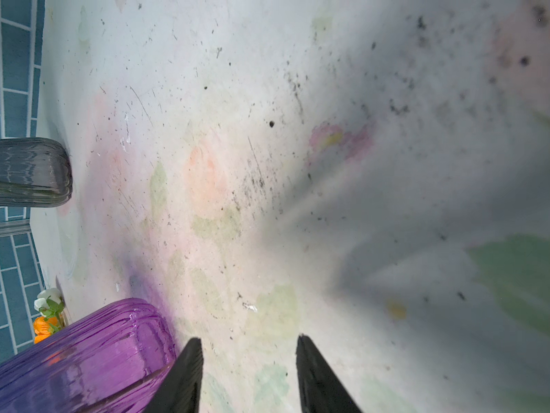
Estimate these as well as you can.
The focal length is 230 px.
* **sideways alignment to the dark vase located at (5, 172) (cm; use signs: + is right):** -34.6
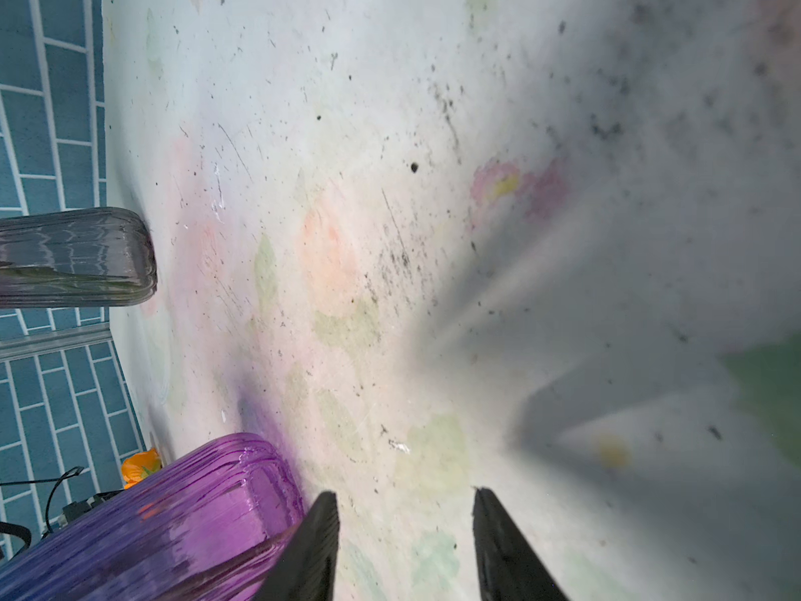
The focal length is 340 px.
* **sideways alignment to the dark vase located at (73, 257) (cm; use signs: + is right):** -33.8
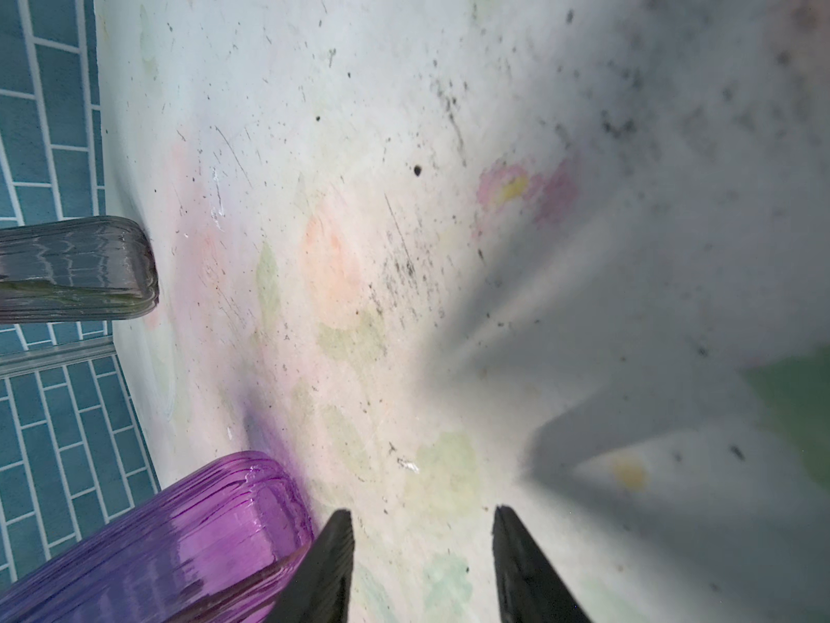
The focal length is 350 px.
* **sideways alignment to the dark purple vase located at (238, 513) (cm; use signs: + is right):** -11.2
